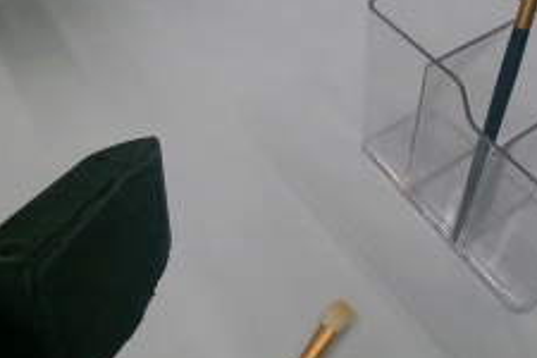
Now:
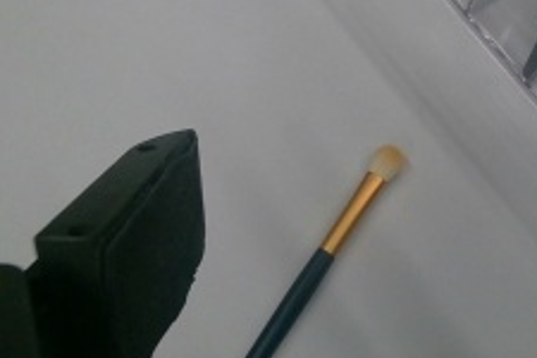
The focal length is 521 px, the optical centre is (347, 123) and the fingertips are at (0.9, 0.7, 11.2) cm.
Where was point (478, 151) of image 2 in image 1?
[418, 306]
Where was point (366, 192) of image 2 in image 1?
[319, 342]
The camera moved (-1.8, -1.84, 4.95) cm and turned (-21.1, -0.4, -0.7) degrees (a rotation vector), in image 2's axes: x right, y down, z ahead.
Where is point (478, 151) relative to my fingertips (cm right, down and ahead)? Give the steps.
Same point in image 1: (418, 306)
Lens distortion: small
With the camera's turn undone = (418, 306) rotated by (21.1, 0.4, 0.7) degrees = (417, 108)
Disparity in x = 417 - 478 = -61 px
Pixels from centre = 417 - 347 = 70 px
Depth = (focal length · move right - pixels from centre · move ahead) / disparity = (521 · (-1.8) - 70 · 4.95) / (-61) = (-937.8 - 346.5) / (-61) = -1284.3 / (-61) = 21.1 cm
Right of the camera = (x - centre x) · depth / focal length = (478 - 347) · 21.1 / 521 = 5.3 cm
Down from the camera = (y - centre y) · depth / focal length = (151 - 123) · 21.1 / 521 = 1.1 cm
From the fingertips = (right, down, depth) - fingertips = (5.3, 1.1, 21.1) - (0.9, 0.7, 11.2) = (4.4, 0.4, 9.9) cm
Is that point where the fingertips would close? no
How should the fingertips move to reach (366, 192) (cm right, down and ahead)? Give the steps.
Same point in image 1: (319, 342)
Lens distortion: small
With the camera's turn undone = (319, 342) rotated by (21.1, 0.4, 0.7) degrees = (323, 138)
Disparity in y = 138 - 192 = -54 px
Pixels from centre = 138 - 123 = 15 px
Depth = (focal length · move down - pixels from centre · move ahead) / disparity = (521 · (-1.84) - 15 · 4.95) / (-54) = (-958.64 - 74.25) / (-54) = -1032.89 / (-54) = 19.1 cm
Right of the camera = (x - centre x) · depth / focal length = (366 - 347) · 19.1 / 521 = 0.7 cm
Down from the camera = (y - centre y) · depth / focal length = (192 - 123) · 19.1 / 521 = 2.5 cm
From the fingertips = (right, down, depth) - fingertips = (0.7, 2.5, 19.1) - (0.9, 0.7, 11.2) = (-0.2, 1.8, 7.9) cm
Is that point where the fingertips would close? no
